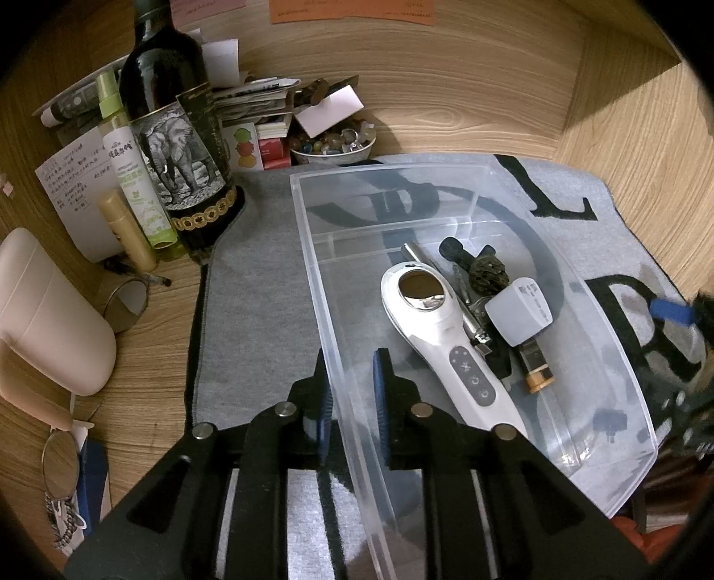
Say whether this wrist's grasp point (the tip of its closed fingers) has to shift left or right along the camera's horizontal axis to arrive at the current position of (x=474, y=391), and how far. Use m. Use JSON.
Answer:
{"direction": "right", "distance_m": 0.069}

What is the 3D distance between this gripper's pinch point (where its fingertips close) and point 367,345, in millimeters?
56

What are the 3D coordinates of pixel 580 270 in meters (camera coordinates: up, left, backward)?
(0.021, -0.251, -0.233)

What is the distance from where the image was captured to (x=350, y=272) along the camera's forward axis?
0.731 feet

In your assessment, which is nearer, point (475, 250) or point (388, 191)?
point (388, 191)

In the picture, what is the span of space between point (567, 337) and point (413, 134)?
350 mm

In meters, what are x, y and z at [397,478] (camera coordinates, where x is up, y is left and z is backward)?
(-0.112, -0.023, -0.132)

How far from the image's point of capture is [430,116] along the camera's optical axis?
34.9 centimetres

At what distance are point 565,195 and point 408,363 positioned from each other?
0.38 m

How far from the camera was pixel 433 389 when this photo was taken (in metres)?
0.17

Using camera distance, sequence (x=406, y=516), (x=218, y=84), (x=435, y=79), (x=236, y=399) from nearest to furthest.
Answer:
(x=406, y=516)
(x=236, y=399)
(x=218, y=84)
(x=435, y=79)

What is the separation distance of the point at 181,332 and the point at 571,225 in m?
0.46

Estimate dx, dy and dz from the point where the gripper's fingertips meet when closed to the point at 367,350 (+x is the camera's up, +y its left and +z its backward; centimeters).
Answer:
(-0.7, -0.7, -5.3)

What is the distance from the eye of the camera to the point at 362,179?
0.613 feet

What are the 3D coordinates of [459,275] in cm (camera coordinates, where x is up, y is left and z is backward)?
(1.1, -8.2, -21.0)

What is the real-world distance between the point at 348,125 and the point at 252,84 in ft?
0.45

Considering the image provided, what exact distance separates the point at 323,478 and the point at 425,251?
196 mm

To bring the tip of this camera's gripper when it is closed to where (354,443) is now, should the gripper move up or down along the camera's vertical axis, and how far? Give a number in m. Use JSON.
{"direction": "down", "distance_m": 0.020}

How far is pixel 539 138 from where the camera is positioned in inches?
15.36

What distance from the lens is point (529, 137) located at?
0.39 meters

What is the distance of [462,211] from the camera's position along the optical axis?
23.5 cm

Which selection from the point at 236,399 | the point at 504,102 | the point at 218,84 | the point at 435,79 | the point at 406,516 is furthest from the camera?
the point at 504,102

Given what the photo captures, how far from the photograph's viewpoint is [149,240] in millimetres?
224

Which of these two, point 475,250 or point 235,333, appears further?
point 475,250

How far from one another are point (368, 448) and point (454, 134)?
44.8 cm

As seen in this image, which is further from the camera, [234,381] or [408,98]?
[408,98]

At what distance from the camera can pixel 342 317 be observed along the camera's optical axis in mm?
198
